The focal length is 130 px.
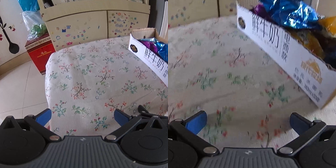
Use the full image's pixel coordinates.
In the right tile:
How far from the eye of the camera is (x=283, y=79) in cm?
19.2

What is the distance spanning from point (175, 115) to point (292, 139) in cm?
15.0

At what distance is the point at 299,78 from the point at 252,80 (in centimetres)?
7.0

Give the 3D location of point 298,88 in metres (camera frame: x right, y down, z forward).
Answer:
(0.068, 0.007, 0.181)

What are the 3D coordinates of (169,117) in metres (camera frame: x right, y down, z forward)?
(-0.109, 0.045, 0.143)

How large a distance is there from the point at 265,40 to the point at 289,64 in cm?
6.8

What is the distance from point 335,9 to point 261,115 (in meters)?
0.526

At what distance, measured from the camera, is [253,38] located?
263mm

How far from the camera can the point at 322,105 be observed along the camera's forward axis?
0.150 meters

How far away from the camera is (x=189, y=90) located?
174 millimetres

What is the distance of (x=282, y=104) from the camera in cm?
16.4

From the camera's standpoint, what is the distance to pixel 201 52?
23.9 centimetres

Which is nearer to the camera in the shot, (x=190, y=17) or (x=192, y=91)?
(x=192, y=91)

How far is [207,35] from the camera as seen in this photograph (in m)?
0.292

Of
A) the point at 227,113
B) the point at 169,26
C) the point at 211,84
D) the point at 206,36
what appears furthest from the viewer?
the point at 169,26

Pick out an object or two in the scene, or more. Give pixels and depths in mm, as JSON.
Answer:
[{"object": "white cardboard box", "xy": [287, 49], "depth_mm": 176}]

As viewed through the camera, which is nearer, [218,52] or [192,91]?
[192,91]

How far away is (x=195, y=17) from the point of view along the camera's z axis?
1.196 ft
